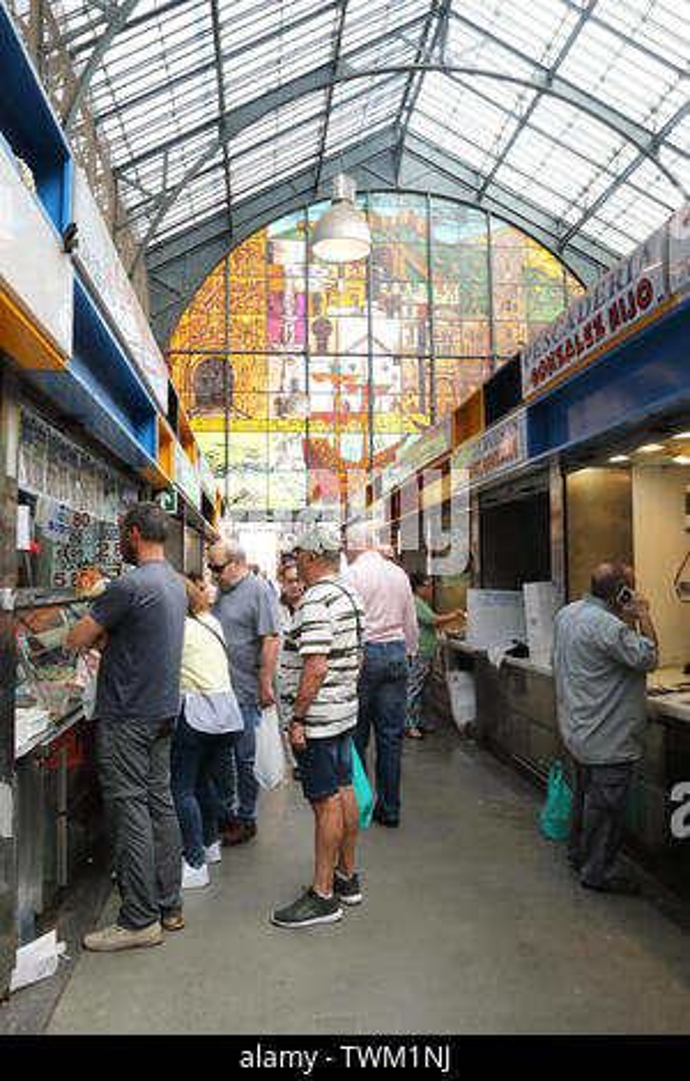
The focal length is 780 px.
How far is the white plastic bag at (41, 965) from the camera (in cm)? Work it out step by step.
Endpoints: (10, 975), (66, 945)
True size ≈ 22.0 cm
Size in the image = sqrt((66 - 10)^2 + (975 - 945)^2) = 64 px
Depth = focal length * true size / size in the image = 780 * 22.0 / 64 = 268.1 cm
